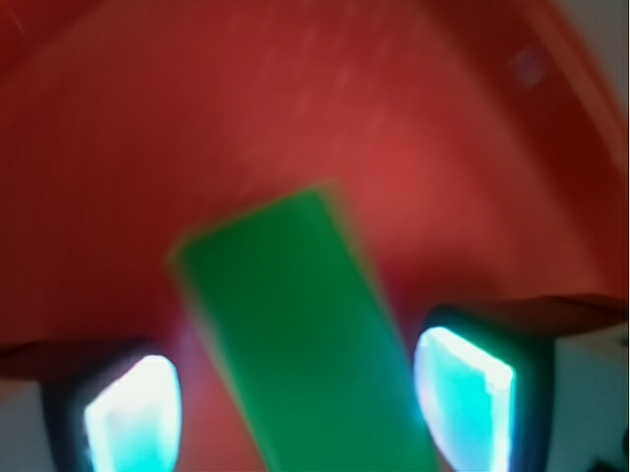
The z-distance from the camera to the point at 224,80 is 9.2 cm.
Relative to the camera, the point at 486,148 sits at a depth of 9.4 cm.
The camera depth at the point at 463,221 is 9.4 cm.
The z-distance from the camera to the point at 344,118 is 9.3 cm.
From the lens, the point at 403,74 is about 9.4 cm away.
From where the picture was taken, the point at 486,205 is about 9.4 cm away.
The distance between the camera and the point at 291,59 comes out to 9.3 cm.
